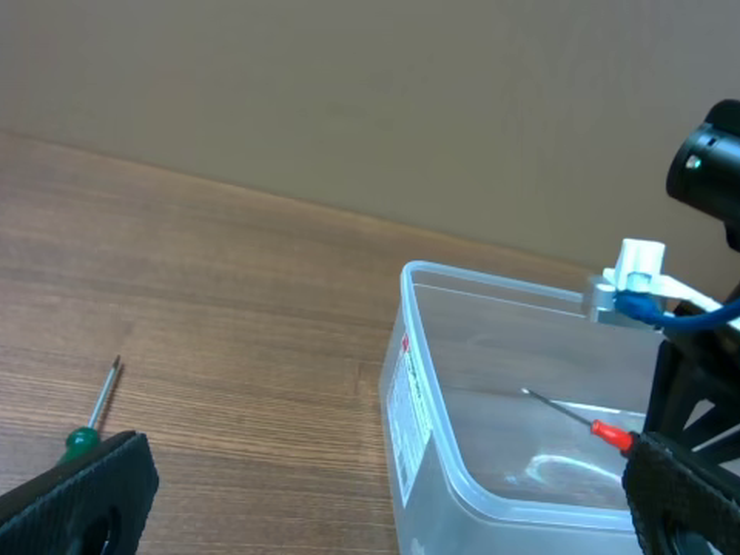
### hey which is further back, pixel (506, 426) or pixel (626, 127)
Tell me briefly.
Between pixel (626, 127) and pixel (506, 426), the one that lies farther from the camera is pixel (626, 127).

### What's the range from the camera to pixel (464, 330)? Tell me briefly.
Looking through the camera, pixel (464, 330) is about 0.361 metres away.

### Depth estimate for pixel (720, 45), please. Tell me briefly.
Along the camera's viewing axis, pixel (720, 45) is 0.542 metres out.

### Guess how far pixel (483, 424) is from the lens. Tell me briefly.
Pixel (483, 424) appears at a camera distance of 0.360 metres.

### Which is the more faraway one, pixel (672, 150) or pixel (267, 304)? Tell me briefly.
Ranking pixel (672, 150) and pixel (267, 304) by depth, the farther comes out as pixel (672, 150).

